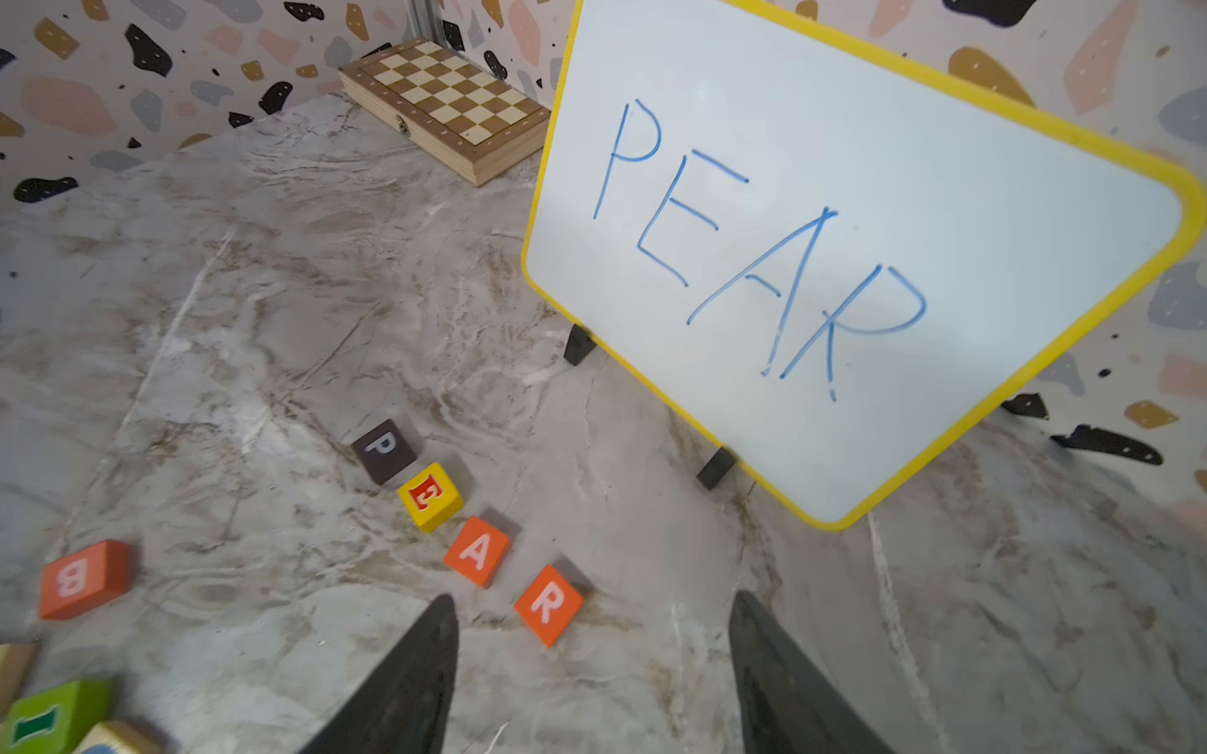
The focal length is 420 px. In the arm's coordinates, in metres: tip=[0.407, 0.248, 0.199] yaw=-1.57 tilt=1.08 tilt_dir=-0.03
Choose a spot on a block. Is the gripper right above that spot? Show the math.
Block: at (479, 548)
Where the gripper would land: (577, 663)
Gap right in the image ≈ -0.061 m
Gap up in the image ≈ 0.053 m
Image right, in the arm's axes = (cos(yaw), sin(yaw)) = (cos(-1.57), sin(-1.57)) = (0.001, -1.000)
Image up, in the arm's axes = (-sin(yaw), cos(yaw)) = (1.000, 0.001)
Move = gap right · image right + gap up · image up = -0.061 · (0.001, -1.000) + 0.053 · (1.000, 0.001) = (0.053, 0.061) m
Goal = tip + move = (0.407, 0.248) + (0.053, 0.061) = (0.460, 0.309) m
Distance to move = √(0.053² + 0.061²) = 0.081 m
Lined up (within 0.02 m)? 0.081 ≥ 0.02, so no
